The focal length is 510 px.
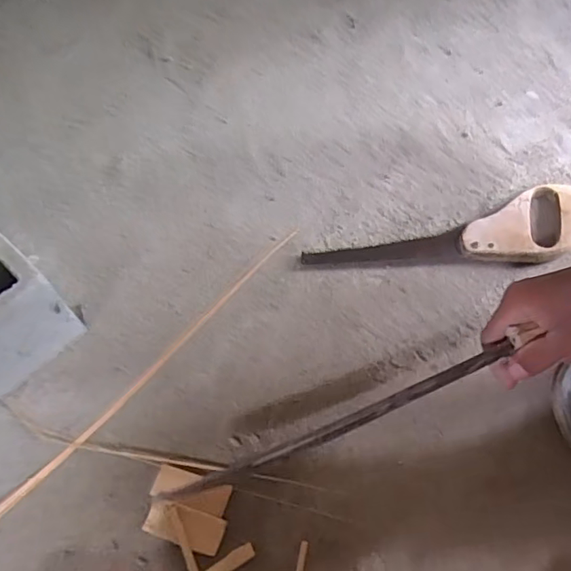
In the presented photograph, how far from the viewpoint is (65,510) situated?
46.9 centimetres

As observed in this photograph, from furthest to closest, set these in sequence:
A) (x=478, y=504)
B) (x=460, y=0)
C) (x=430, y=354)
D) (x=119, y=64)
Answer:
(x=460, y=0) → (x=119, y=64) → (x=430, y=354) → (x=478, y=504)

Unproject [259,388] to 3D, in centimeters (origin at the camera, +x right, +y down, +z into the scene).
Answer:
(-2.3, 9.8, 50.6)

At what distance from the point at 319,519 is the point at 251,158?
42.1cm

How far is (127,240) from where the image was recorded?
1.990 ft

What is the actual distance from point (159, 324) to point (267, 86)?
386 mm

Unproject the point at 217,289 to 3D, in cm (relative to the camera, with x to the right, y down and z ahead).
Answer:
(-7.0, 0.3, 56.3)

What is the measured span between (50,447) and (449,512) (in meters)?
0.36

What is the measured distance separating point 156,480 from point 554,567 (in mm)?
335

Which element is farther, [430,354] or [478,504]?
[430,354]

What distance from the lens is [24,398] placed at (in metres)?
0.52

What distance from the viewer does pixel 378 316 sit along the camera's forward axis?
20.85 inches

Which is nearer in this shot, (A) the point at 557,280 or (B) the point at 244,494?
(A) the point at 557,280

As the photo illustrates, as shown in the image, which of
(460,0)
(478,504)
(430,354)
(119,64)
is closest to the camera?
(478,504)

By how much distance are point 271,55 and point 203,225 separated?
0.32 metres

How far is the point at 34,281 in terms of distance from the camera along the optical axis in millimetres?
469

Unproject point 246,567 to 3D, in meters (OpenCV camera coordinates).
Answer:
(-0.029, 0.224, 0.426)

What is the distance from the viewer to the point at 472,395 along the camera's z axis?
46.4cm

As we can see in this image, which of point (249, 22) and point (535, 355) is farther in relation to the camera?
point (249, 22)

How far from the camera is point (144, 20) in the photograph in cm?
81.2

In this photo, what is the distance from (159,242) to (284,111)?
256mm

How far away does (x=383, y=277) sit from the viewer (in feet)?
1.82

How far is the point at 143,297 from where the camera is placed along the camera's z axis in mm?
569
